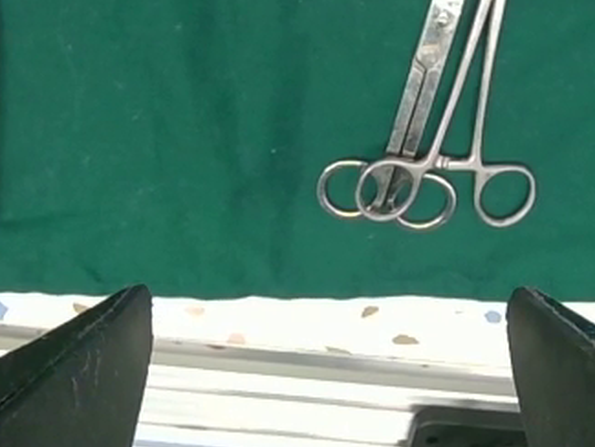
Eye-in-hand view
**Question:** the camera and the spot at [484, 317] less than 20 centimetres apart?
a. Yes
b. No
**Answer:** b.

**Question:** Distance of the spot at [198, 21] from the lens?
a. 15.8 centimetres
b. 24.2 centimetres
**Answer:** b.

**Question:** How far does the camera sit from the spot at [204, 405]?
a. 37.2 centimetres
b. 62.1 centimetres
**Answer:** a.

